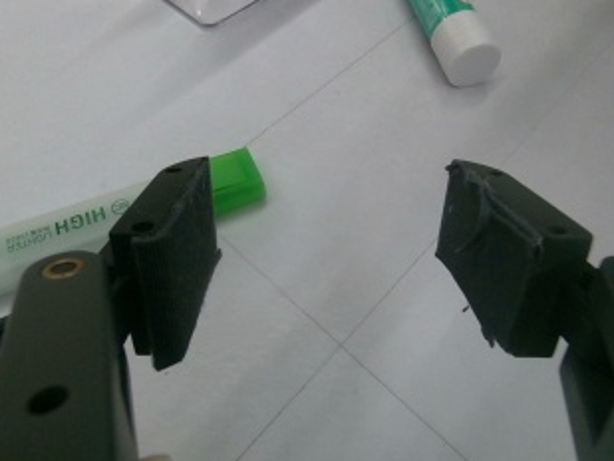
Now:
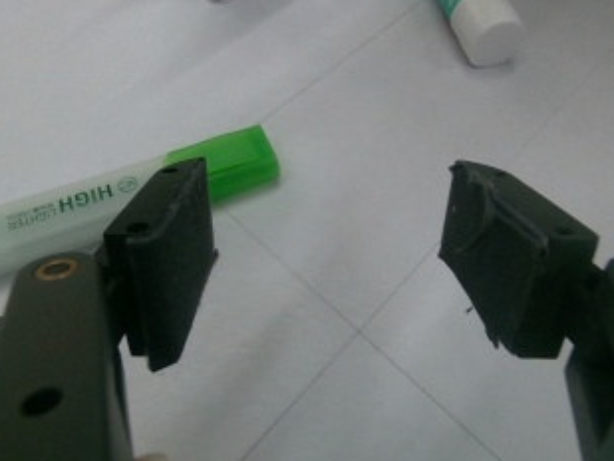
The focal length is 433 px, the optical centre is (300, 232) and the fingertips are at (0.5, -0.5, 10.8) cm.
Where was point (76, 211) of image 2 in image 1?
[71, 233]
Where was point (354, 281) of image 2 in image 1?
[337, 296]
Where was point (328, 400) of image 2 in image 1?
[311, 412]
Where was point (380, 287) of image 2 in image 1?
[362, 301]
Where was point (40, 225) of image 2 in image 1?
[37, 247]
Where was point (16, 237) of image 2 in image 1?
[15, 259]
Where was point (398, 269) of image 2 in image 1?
[379, 284]
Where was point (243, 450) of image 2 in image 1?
[229, 460]
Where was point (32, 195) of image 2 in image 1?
[31, 218]
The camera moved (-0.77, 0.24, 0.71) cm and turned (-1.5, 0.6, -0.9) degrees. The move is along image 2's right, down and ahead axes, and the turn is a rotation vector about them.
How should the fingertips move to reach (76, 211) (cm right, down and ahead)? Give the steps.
In image 1: (71, 233)
Lens distortion: small
Corrected for the turn = (71, 233) rotated by (1.5, -0.6, 0.9) degrees = (65, 218)
Shift in x = 65 - 76 = -11 px
Pixels from centre = 65 - 300 = -235 px
Depth = (focal length * move right - pixels from centre * move ahead) / shift = (433 * (-0.77) - (-235) * 0.71) / (-11) = (-333.41 - (-166.85)) / (-11) = -166.56 / (-11) = 15.1 cm
Right of the camera = (x - centre x) * depth / focal length = (76 - 300) * 15.1 / 433 = -7.8 cm
Down from the camera = (y - centre y) * depth / focal length = (211 - 232) * 15.1 / 433 = -0.7 cm
Offset = (right, down, depth) - fingertips = (-7.8, -0.7, 15.1) - (0.5, -0.5, 10.8) = (-8.3, -0.2, 4.3) cm
Between the fingers? no
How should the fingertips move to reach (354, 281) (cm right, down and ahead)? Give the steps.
In image 1: (337, 296)
Lens distortion: small
Corrected for the turn = (337, 296) rotated by (1.5, -0.6, 0.9) degrees = (331, 285)
Shift in x = 331 - 354 = -23 px
Pixels from centre = 331 - 300 = 31 px
Depth = (focal length * move right - pixels from centre * move ahead) / shift = (433 * (-0.77) - 31 * 0.71) / (-23) = (-333.41 - 22.01) / (-23) = -355.42 / (-23) = 15.5 cm
Right of the camera = (x - centre x) * depth / focal length = (354 - 300) * 15.5 / 433 = 1.9 cm
Down from the camera = (y - centre y) * depth / focal length = (281 - 232) * 15.5 / 433 = 1.8 cm
Offset = (right, down, depth) - fingertips = (1.9, 1.8, 15.5) - (0.5, -0.5, 10.8) = (1.4, 2.3, 4.7) cm
Between the fingers? no
